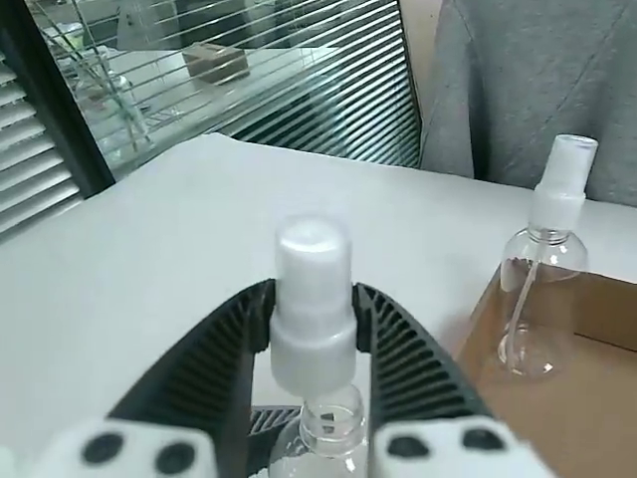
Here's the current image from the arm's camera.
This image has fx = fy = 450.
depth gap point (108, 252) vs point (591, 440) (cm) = 26.1
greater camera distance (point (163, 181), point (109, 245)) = point (163, 181)
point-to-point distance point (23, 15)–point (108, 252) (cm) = 31.2
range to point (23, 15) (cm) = 54.1
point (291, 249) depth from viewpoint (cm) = 11.8
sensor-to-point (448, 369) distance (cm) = 9.9
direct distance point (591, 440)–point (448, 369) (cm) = 22.3
